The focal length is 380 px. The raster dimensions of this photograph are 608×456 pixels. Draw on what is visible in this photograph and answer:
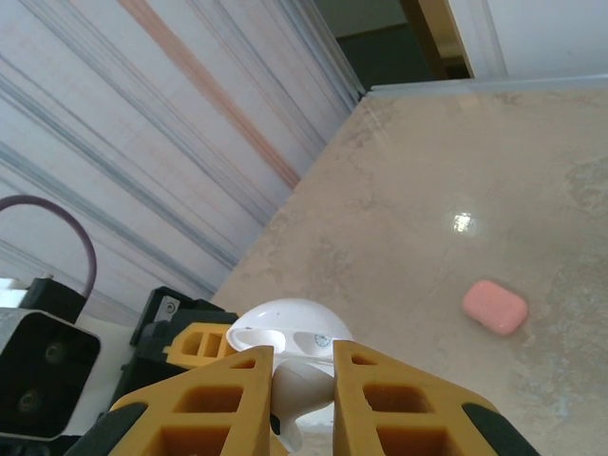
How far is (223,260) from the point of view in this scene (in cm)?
78.3

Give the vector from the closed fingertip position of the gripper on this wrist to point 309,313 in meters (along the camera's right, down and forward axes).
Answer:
(0.002, -0.003, 0.038)

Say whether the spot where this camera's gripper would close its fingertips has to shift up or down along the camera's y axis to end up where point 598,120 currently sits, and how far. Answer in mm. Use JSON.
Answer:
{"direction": "up", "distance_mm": 165}

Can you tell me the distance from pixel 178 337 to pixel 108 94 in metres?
0.554

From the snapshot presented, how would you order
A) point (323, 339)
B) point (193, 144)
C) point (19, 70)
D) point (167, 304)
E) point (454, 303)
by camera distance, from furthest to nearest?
point (193, 144) > point (19, 70) > point (454, 303) > point (167, 304) > point (323, 339)

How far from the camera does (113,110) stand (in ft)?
1.980

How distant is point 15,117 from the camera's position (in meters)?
0.533

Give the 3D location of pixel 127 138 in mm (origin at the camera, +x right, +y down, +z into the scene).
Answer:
(-292, -147, 625)

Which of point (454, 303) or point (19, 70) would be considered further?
point (19, 70)

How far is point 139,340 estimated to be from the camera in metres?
0.198

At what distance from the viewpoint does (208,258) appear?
76.2 cm

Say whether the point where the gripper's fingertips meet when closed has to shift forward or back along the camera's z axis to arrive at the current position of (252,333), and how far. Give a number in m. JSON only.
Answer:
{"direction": "forward", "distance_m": 0.040}

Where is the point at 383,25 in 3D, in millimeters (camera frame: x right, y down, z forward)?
(620, -1523, 2824)

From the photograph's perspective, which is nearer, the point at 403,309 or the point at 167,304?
the point at 167,304

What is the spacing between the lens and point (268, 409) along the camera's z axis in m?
0.070

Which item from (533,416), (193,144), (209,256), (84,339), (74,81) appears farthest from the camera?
(209,256)

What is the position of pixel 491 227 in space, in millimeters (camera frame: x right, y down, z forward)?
(235, 2, 460)

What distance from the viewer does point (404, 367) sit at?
0.078m

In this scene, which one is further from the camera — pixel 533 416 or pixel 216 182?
pixel 216 182

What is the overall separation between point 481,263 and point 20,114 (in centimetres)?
65.8

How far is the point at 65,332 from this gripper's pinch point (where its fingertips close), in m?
0.114

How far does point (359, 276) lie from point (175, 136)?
0.410m

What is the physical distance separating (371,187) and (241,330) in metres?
0.527

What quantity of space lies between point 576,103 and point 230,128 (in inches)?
21.94

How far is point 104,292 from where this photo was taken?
0.658 meters

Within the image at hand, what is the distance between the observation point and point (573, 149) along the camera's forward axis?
1.501ft

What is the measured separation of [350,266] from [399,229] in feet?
0.296
